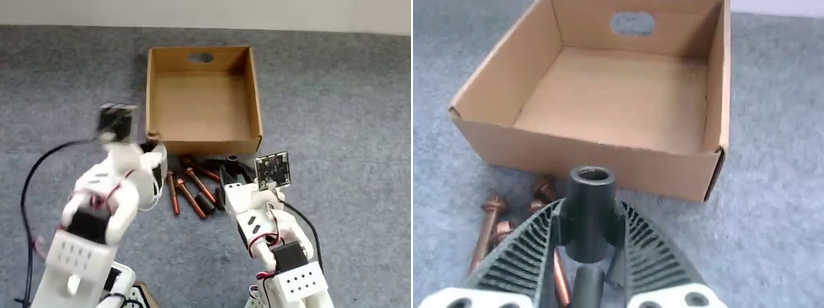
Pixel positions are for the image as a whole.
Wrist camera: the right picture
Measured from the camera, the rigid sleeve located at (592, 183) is 0.104 m away.
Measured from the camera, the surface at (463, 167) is 0.253 m away.
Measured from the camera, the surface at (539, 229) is 0.103 m away.
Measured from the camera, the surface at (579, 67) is 0.328 m away.
